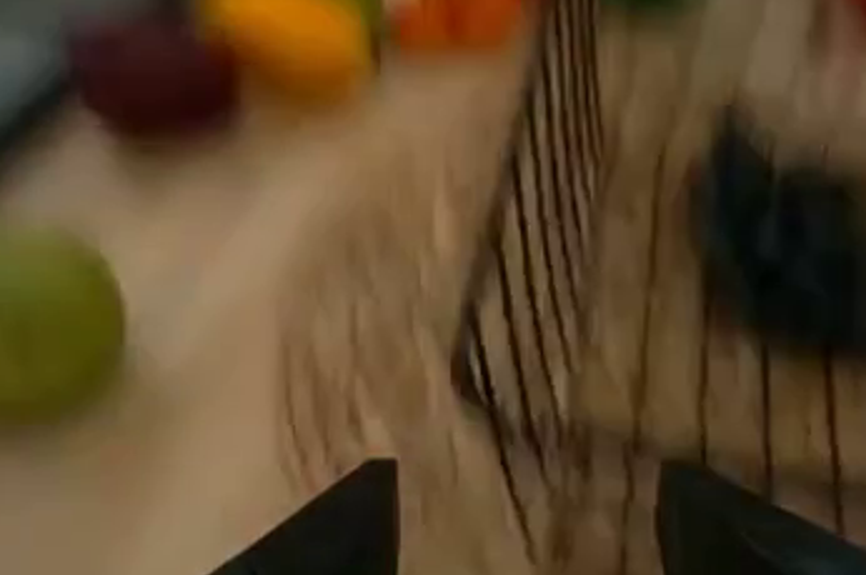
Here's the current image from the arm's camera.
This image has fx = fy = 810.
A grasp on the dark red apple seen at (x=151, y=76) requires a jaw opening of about 7.7 cm.
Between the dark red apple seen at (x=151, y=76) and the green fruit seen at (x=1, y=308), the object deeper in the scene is the dark red apple.
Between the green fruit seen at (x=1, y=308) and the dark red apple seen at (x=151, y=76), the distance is 15.5 cm.
